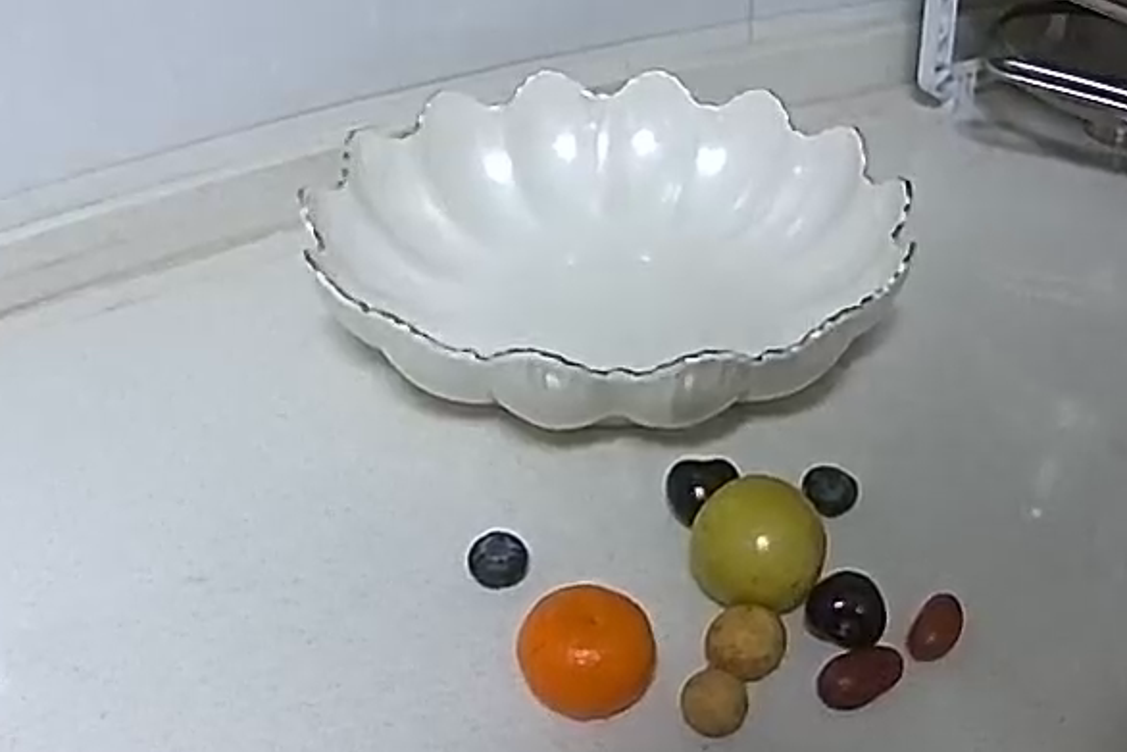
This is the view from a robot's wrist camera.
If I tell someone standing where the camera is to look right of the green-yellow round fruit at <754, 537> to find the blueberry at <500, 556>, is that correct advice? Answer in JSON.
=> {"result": "no"}
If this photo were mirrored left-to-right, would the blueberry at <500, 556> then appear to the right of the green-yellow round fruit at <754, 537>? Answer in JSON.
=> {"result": "yes"}
